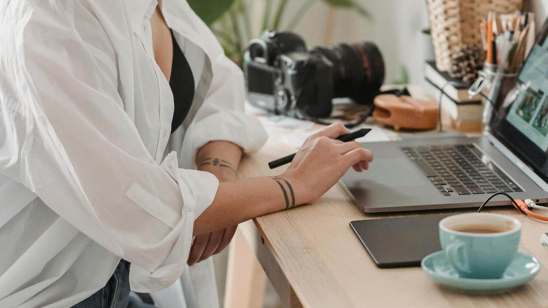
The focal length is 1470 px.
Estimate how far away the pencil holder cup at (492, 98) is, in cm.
276.4
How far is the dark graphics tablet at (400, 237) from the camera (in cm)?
216.0
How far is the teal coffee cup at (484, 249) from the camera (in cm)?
197.6
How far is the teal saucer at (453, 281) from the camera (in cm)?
199.2
